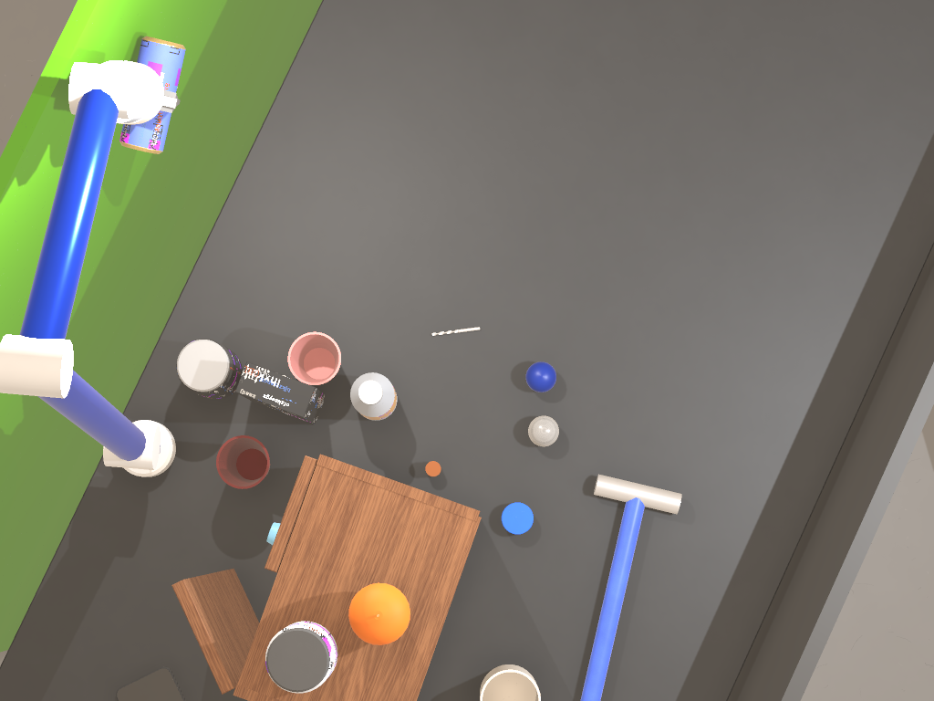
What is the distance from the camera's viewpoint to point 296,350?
251.1 centimetres

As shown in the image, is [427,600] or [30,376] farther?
[427,600]

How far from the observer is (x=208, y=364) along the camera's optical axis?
243.6cm

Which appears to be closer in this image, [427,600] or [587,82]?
[427,600]

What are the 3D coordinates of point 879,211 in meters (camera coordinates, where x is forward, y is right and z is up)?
(2.587, 0.542, 0.183)

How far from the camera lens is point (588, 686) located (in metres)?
2.51

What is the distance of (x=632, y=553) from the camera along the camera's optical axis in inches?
99.57

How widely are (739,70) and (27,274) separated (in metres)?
0.96

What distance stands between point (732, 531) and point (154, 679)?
30.25 inches

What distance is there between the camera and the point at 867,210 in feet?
8.49

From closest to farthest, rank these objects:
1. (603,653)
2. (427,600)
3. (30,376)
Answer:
(30,376)
(427,600)
(603,653)

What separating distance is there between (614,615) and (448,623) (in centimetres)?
21.4

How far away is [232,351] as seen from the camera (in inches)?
99.63

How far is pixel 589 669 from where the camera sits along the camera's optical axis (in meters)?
2.52

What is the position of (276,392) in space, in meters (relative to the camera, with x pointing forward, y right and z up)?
(2.387, -0.230, -0.051)

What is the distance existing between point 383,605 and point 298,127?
2.638ft

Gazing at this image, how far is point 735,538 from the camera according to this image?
8.369ft
